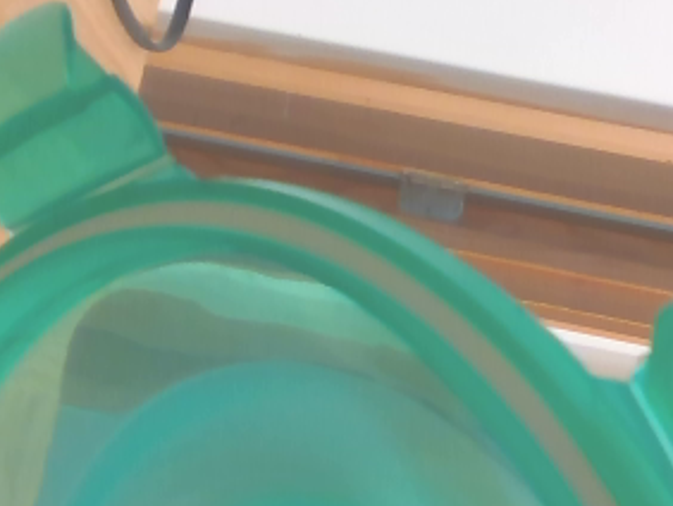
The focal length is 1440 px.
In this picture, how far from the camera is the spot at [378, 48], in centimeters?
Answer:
79
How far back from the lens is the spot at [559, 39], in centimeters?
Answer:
76
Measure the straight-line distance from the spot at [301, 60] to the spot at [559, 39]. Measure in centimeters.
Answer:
15
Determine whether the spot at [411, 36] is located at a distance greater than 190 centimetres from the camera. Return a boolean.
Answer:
false
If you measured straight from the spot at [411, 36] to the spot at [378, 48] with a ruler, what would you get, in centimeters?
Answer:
2
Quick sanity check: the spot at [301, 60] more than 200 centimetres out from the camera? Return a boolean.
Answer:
false
